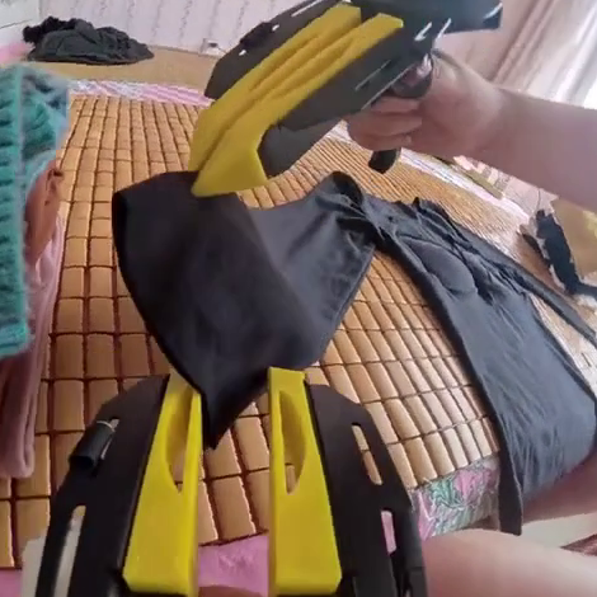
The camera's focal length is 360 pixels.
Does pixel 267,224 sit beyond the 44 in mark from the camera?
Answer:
No
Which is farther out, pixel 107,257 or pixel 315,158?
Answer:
pixel 315,158
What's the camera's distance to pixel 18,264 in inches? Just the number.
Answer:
5.0
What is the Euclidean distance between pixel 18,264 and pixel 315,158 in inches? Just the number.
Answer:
36.8
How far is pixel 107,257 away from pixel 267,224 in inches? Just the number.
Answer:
10.5
